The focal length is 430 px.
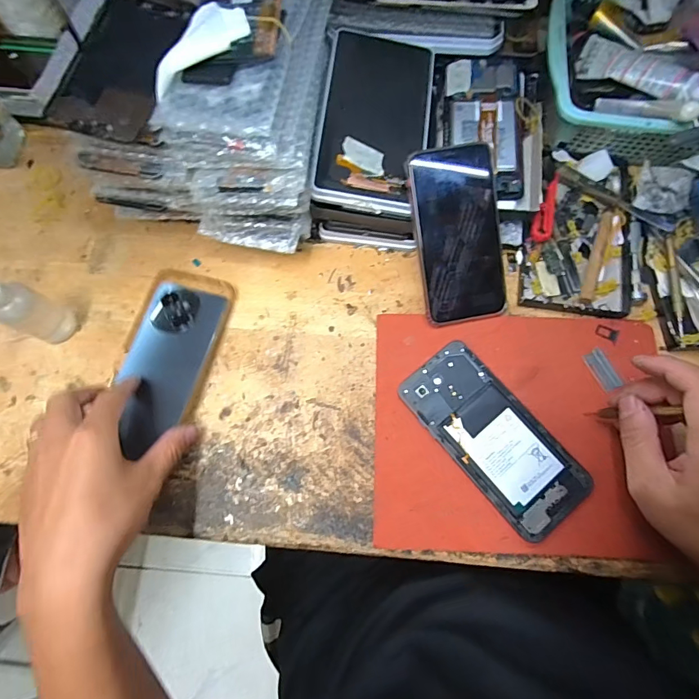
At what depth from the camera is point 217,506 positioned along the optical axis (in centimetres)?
35.9

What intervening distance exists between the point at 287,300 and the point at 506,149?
0.804 feet

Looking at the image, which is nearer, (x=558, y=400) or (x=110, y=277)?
(x=558, y=400)

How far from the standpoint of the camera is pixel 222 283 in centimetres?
41.3

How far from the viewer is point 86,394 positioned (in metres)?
0.350

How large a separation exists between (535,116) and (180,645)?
1.144 metres

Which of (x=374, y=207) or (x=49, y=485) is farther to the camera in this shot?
(x=374, y=207)

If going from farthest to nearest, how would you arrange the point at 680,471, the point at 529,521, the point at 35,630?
the point at 529,521
the point at 680,471
the point at 35,630

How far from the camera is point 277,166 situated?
330mm

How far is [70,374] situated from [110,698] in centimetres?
25.7

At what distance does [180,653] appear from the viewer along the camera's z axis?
92.2 cm

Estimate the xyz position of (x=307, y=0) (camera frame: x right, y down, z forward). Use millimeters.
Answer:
(-33, -274, 336)

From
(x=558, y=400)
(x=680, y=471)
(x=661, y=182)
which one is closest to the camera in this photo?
(x=680, y=471)

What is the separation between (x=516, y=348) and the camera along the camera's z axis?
39.1 centimetres

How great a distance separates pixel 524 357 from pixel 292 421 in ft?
0.711

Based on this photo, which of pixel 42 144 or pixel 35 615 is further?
pixel 42 144

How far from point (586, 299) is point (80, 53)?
45.3 cm

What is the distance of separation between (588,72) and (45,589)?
0.618m

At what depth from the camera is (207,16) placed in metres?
0.310

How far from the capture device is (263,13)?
31.2 centimetres

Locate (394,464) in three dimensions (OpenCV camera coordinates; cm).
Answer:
(3.8, 9.8, 36.5)

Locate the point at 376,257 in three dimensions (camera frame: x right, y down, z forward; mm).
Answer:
(27, -91, 425)

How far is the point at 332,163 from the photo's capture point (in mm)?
381
